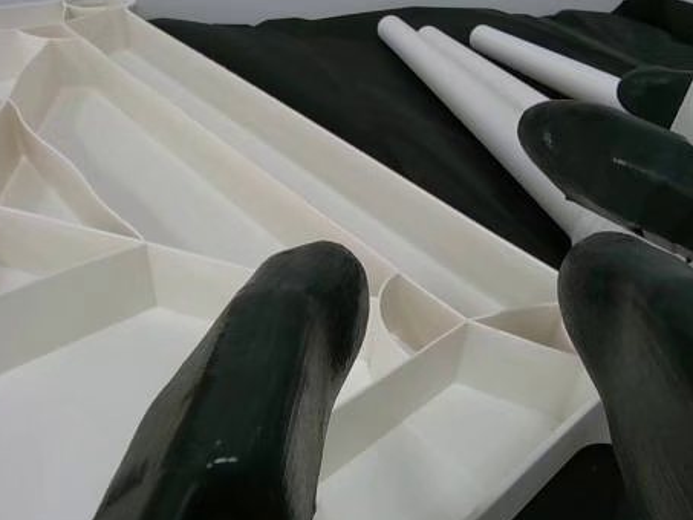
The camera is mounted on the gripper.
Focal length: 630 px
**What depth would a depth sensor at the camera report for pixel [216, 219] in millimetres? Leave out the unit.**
299

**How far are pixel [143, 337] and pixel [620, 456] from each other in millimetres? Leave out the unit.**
181

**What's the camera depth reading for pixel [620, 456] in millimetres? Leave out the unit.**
83

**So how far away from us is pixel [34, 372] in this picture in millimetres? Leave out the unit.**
214

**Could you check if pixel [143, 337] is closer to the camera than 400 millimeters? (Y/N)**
Y

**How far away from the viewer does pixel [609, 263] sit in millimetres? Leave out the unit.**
82

